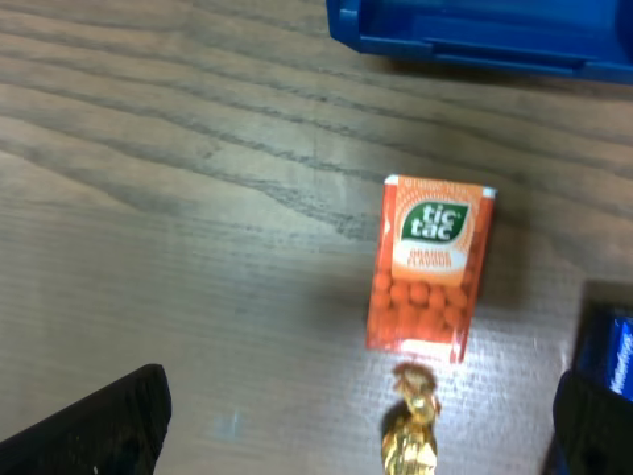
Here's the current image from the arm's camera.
To grasp the orange mint box at pixel column 435, row 211, what opening width is needed, in cm? Reply in plain English. To fit around the orange mint box at pixel column 435, row 211, the fingers should spread 3.6cm.
Compute the norm of the vector from the blue tray at pixel column 627, row 41 to the gold-wrapped sweet at pixel column 409, row 446. (Unit: cm) Reply in plain English. Measured in 3D, the distance from the blue tray at pixel column 627, row 41 to the gold-wrapped sweet at pixel column 409, row 446 is 15.5cm.
Can u tell how long the orange mint box at pixel column 435, row 211 is
(Unit: cm) Reply in plain English. In the real world, the longest dimension of the orange mint box at pixel column 435, row 211 is about 6.2cm.
